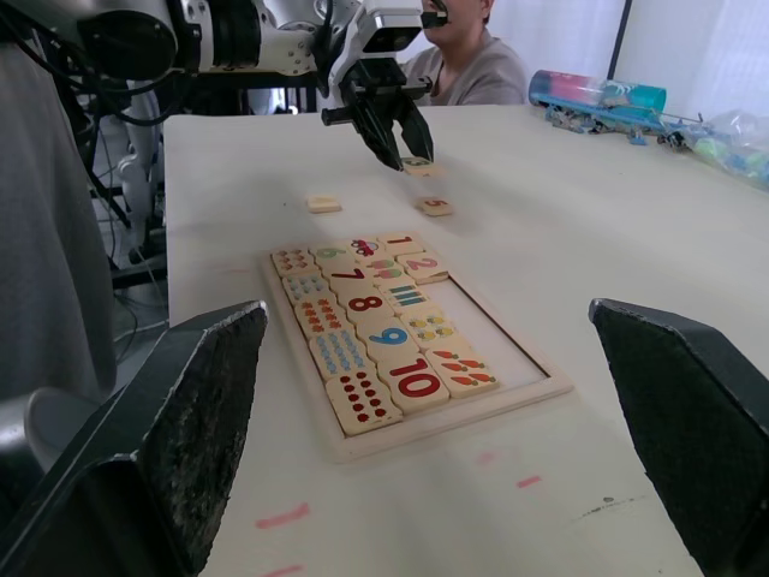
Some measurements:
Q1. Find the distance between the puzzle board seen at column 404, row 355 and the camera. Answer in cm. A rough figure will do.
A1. Around 25 cm.

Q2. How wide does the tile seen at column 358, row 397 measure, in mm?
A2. 28 mm or so.

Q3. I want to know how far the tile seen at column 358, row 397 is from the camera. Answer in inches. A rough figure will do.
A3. It's roughly 9 in from the lens.

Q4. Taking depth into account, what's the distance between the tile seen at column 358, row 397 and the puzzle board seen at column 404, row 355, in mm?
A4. The distance is about 39 mm.

